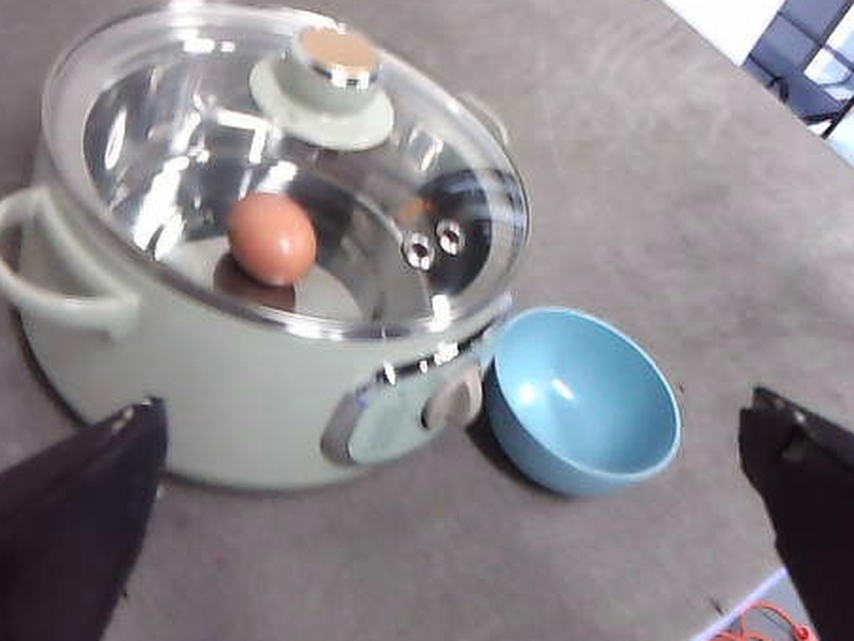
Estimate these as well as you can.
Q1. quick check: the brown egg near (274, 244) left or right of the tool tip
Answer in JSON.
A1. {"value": "left"}

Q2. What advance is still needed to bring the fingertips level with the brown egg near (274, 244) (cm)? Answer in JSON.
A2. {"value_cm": 30.6}

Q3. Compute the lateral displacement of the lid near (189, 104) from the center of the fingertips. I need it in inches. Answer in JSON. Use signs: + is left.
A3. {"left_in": 5.5}

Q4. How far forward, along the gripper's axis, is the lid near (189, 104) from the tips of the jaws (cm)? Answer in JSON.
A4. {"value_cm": 33.4}

